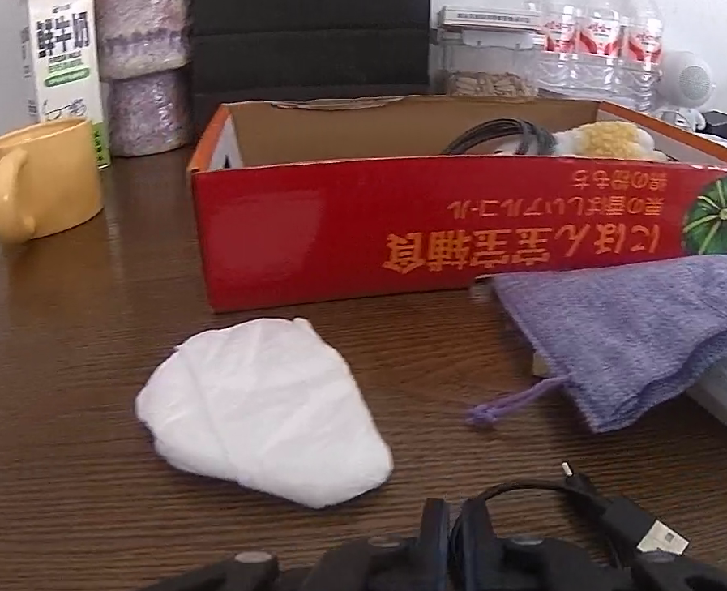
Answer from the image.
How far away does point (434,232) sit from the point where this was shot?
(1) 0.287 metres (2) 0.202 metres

1

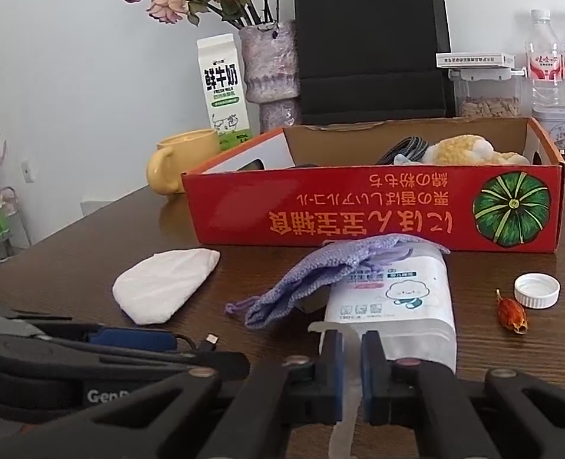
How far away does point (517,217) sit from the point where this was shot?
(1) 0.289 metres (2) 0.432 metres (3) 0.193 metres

1

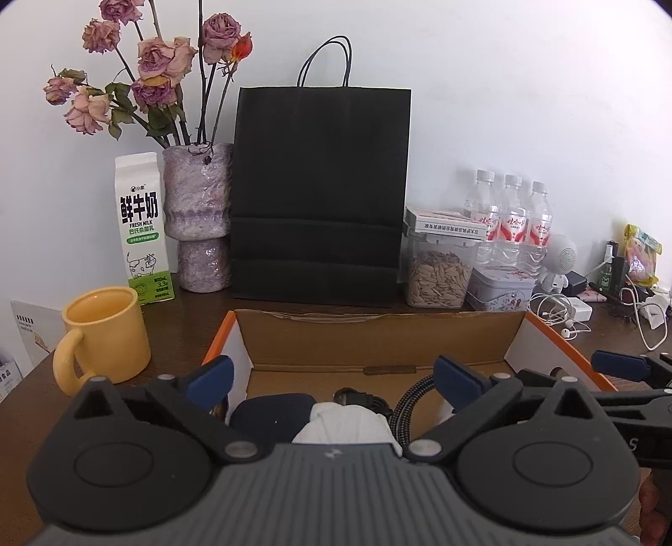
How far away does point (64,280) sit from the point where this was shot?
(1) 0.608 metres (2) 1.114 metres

1

